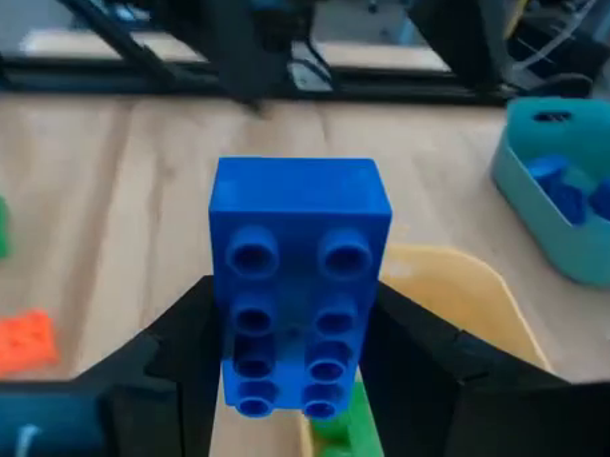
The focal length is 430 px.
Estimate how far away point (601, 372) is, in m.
0.317
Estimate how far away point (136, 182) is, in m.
0.433
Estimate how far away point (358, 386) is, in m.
0.263
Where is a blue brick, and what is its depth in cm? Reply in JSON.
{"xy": [300, 283], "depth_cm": 8.8}
